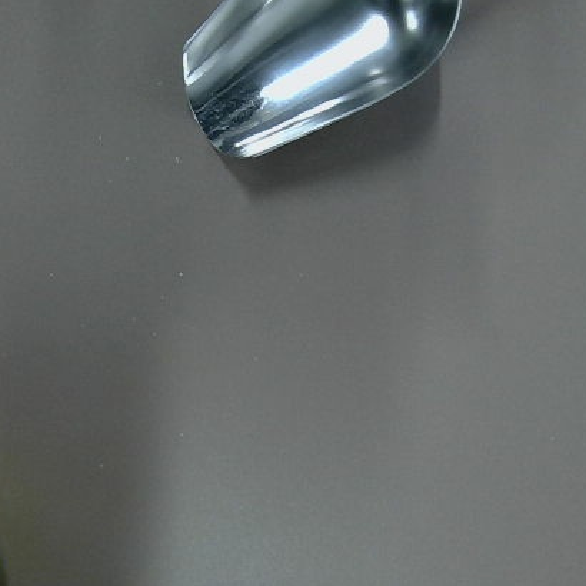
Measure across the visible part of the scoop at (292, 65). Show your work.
Actual span ~ 12.4 cm
Edges: (183, 65), (429, 65)
Apparent span = 429 - 183 = 246 px
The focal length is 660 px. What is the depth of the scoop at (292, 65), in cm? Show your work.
Depth = focal length * actual span / apparent span = 660 * 12.4 / 246 = 33.3 cm
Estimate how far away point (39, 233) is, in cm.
35.8
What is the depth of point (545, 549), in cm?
34.8
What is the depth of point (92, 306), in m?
0.356
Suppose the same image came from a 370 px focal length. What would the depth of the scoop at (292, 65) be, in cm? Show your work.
Depth = focal length * actual span / apparent span = 370 * 12.4 / 246 = 18.7 cm
